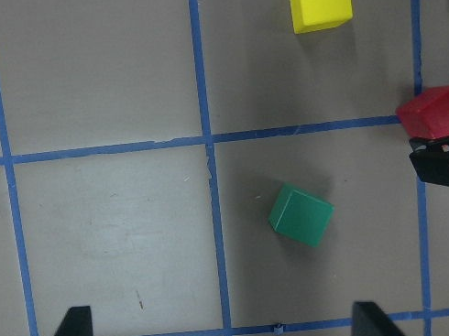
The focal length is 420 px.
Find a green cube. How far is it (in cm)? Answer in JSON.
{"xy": [300, 216], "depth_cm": 45.1}
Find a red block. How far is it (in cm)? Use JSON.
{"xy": [441, 111], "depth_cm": 43.4}
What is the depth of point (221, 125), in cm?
49.3
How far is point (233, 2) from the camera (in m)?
0.476
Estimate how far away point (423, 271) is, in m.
0.505
